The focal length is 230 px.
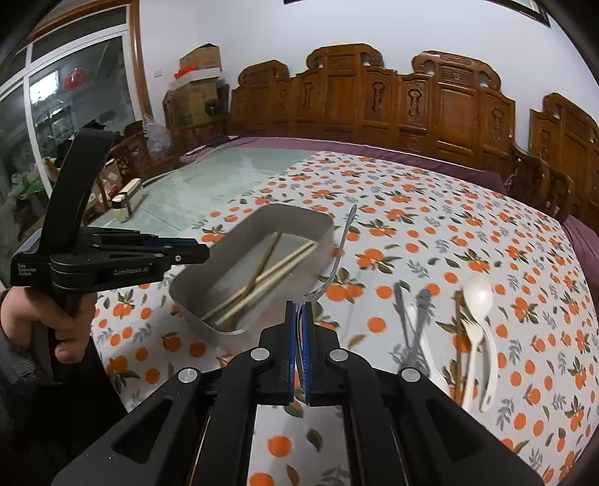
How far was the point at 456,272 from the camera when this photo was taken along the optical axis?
27.1cm

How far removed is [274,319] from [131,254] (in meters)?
0.15

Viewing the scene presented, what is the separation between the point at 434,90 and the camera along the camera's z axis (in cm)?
84.9

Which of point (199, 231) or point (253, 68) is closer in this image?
point (199, 231)

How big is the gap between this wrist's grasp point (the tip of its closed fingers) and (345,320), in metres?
0.13

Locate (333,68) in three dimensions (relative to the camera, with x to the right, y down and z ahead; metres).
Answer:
(0.224, -1.172, 1.112)

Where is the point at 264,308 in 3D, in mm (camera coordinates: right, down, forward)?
(-30, 50, 200)

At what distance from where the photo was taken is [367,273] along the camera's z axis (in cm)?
29.3

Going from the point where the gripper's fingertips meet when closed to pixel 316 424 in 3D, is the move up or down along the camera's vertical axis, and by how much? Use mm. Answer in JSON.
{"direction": "down", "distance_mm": 114}

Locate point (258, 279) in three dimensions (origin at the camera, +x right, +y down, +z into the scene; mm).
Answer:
(-52, 36, 299)

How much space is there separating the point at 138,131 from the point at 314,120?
111.8 cm

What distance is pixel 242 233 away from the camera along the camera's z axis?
327 mm

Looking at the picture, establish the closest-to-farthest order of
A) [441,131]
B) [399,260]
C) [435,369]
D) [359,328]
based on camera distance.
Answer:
1. [435,369]
2. [359,328]
3. [399,260]
4. [441,131]

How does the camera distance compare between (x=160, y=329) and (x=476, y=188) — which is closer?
(x=160, y=329)

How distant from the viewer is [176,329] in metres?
0.25

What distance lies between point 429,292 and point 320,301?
5.55 inches

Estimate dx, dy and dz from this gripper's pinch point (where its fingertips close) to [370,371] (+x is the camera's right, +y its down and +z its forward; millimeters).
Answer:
(24, 4, -61)

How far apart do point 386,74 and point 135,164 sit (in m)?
1.66

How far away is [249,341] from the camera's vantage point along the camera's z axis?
7.72 inches

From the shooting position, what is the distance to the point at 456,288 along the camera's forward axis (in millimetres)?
251

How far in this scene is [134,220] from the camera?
51.9 cm

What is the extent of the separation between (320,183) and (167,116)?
2.00m

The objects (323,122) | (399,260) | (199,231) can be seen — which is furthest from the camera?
(323,122)

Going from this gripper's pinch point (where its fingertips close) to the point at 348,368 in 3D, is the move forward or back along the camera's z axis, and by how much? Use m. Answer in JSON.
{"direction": "back", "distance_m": 0.059}

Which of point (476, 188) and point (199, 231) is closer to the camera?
point (199, 231)

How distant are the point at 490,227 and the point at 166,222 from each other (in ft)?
2.33

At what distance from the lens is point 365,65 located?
1.00 meters
